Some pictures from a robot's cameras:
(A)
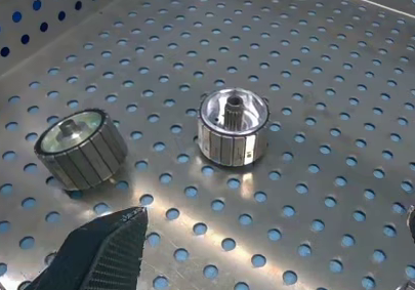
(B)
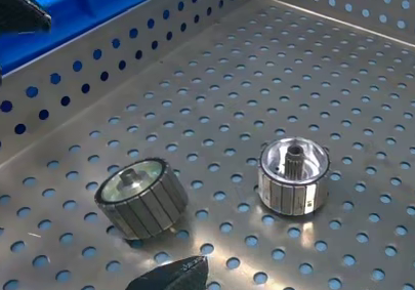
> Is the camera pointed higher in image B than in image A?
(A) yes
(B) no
(A) yes
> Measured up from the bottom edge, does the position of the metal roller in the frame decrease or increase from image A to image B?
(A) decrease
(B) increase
(A) decrease
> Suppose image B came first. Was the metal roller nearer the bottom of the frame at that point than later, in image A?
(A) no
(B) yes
(B) yes
